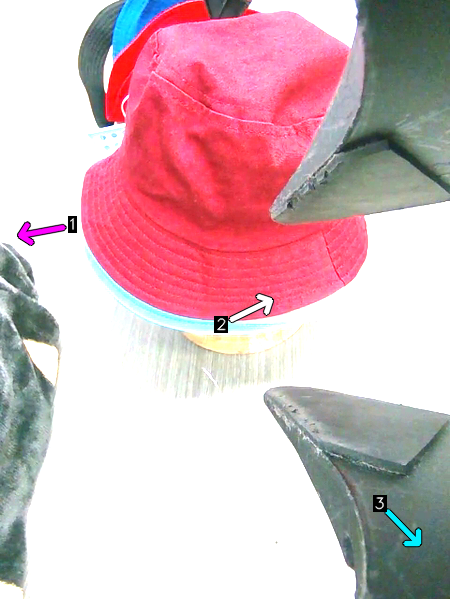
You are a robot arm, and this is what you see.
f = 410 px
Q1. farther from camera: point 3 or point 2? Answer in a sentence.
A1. Point 2 is farther.

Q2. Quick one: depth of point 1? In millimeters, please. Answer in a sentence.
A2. It's about 544mm away.

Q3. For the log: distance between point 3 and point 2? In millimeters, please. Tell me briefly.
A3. About 228mm, straight-line.

